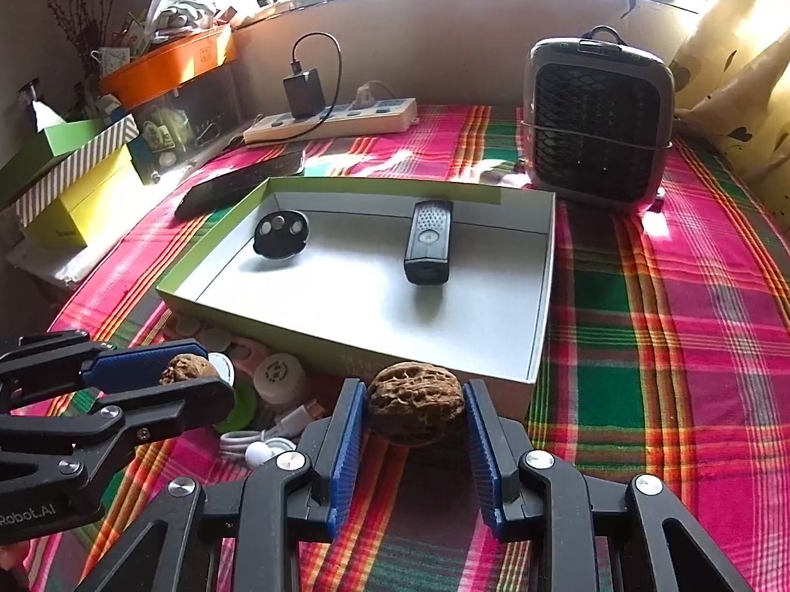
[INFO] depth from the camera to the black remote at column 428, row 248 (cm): 22.1
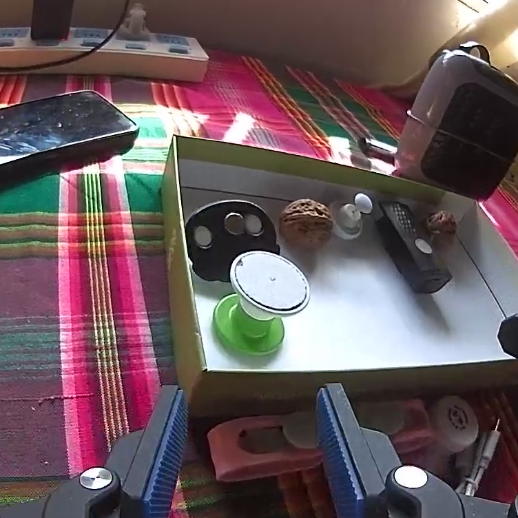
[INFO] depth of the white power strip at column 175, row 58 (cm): 34.6
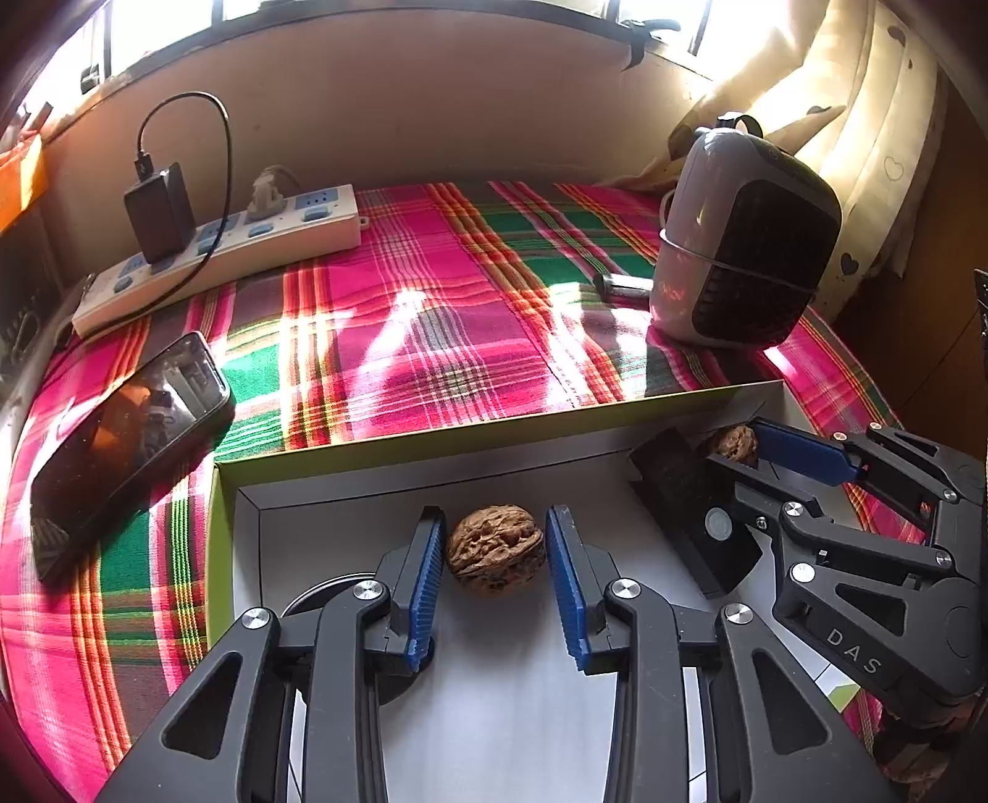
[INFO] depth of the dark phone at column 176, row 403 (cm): 13.2
